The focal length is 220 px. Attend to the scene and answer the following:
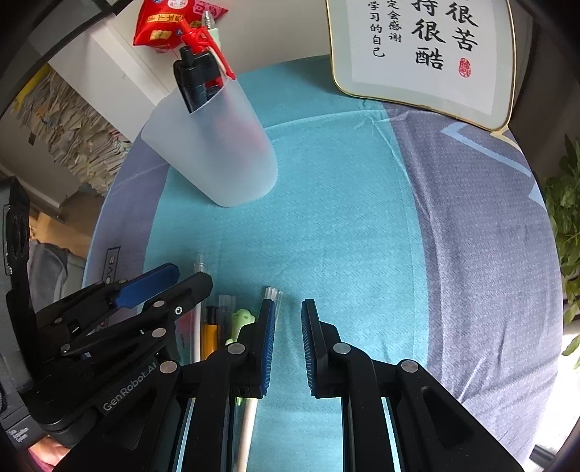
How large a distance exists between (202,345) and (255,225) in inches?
3.87

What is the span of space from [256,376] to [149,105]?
73.5 centimetres

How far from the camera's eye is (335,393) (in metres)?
0.067

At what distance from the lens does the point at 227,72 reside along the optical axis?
94 mm

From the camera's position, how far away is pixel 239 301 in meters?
0.154

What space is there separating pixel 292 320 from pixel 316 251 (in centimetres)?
4.8

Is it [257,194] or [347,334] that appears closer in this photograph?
[347,334]

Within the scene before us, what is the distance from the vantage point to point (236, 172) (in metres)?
0.146

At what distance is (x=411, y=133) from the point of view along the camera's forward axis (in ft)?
0.512

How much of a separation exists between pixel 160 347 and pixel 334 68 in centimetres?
26.8

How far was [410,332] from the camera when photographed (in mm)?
114

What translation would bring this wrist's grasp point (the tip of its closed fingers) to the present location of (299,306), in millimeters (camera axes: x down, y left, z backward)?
(1, -6, -12)

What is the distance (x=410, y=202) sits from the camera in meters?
0.140

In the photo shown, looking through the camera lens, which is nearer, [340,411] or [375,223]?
[340,411]

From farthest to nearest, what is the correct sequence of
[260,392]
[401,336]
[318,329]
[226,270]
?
1. [226,270]
2. [401,336]
3. [318,329]
4. [260,392]

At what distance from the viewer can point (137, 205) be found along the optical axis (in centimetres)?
23.8

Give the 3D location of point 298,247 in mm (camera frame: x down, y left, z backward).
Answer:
(-1, -7, -155)

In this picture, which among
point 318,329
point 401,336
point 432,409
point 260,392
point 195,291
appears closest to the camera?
point 432,409

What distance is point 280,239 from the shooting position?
161mm

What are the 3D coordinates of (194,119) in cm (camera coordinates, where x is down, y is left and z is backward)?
(-6.8, 5.0, -9.7)

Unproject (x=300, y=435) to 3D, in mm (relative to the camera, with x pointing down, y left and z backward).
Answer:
(123, -8, -109)

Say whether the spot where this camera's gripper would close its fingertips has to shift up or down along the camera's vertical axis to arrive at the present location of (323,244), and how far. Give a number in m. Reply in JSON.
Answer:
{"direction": "up", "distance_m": 0.039}

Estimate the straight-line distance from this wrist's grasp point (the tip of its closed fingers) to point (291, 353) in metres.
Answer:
0.031

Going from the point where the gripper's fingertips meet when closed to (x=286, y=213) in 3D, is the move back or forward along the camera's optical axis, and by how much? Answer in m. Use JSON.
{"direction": "forward", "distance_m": 0.037}

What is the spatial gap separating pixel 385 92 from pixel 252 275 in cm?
21.3

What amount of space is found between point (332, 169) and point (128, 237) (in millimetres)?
243

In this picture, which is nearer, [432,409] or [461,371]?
[432,409]
